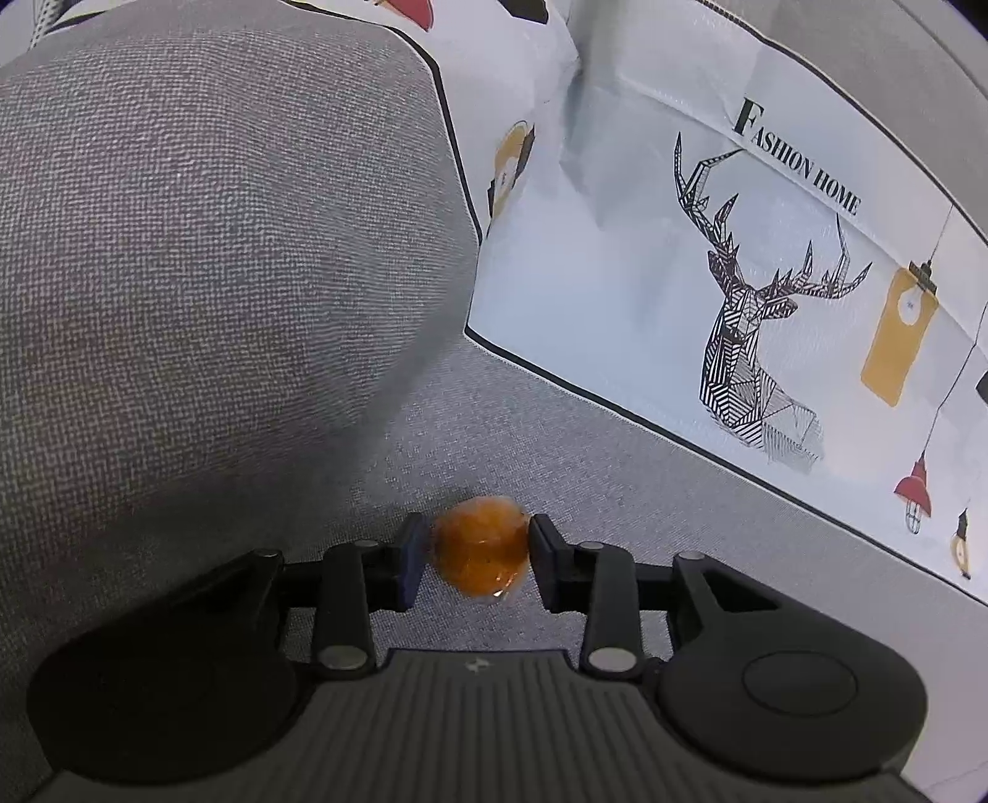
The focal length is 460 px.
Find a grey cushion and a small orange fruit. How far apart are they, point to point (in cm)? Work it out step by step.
Grey cushion: pixel (204, 278), depth ≈ 7.2 cm
Small orange fruit: pixel (481, 550), depth ≈ 14.8 cm
Gap across the image ≈ 8.8 cm
Depth gap = 14.8 - 7.2 = 7.6 cm
Distance = √(gap across the image² + depth gap²) = √(8.8² + 7.6²) = 11.6 cm
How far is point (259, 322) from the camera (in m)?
0.084
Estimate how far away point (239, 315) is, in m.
0.080
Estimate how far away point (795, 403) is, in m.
0.282
